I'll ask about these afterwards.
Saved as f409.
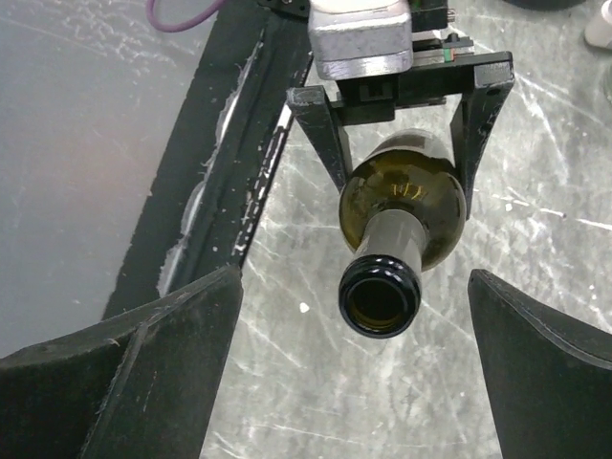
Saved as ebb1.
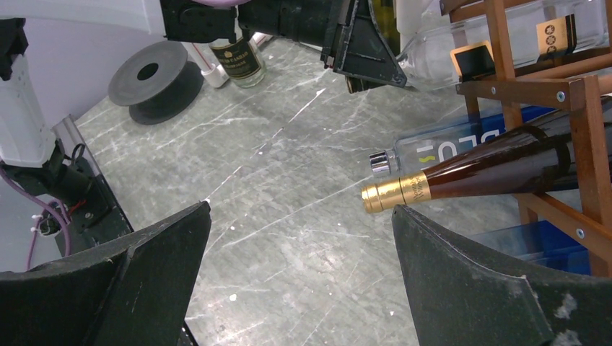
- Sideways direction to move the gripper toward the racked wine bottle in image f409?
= right
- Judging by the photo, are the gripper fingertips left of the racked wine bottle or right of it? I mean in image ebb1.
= left
